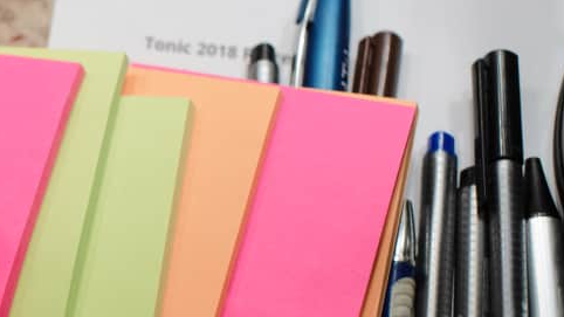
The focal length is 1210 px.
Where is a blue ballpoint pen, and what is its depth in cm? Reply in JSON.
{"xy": [323, 32], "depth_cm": 34.8}
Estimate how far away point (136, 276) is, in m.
0.309
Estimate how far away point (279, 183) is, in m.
0.322
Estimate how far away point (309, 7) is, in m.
0.352
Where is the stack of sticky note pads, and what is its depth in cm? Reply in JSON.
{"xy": [122, 221], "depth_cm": 31.5}
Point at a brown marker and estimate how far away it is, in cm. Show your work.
Pixel: (377, 64)
Endpoints: (370, 94), (386, 32)
Size in the image = sqrt((386 - 370)**2 + (94 - 32)**2) = 64 px
Actual size ~ 1.8 cm
Distance = focal length * actual size / size in the image = 1210 * 1.8 / 64 = 34.0 cm
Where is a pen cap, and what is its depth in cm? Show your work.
Pixel: (500, 107)
Endpoints: (497, 50), (502, 158)
Size in the image = sqrt((502 - 497)**2 + (158 - 50)**2) = 108 px
Actual size ~ 3.0 cm
Distance = focal length * actual size / size in the image = 1210 * 3.0 / 108 = 33.6 cm
